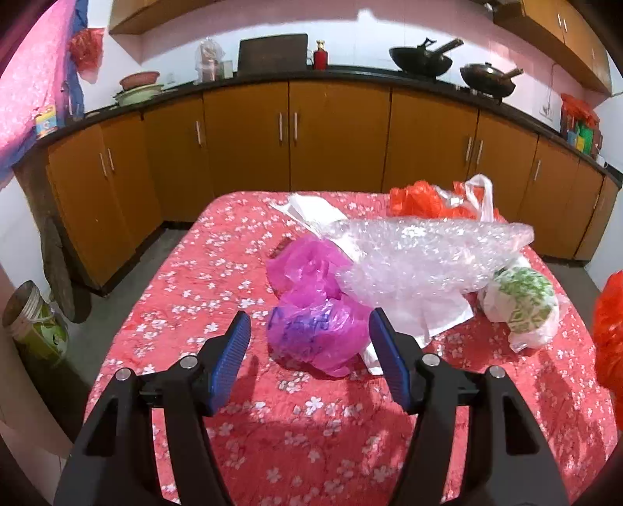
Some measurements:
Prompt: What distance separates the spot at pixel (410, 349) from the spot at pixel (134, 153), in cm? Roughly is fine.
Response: 128 cm

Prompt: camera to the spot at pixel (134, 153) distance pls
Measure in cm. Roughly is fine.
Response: 85 cm

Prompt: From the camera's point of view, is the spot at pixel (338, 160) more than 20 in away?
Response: yes

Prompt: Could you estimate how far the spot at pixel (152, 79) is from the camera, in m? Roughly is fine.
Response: 0.99 m

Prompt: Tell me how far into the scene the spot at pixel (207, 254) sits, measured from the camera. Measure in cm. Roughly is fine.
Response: 26 cm

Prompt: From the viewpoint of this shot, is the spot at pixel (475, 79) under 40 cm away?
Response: no

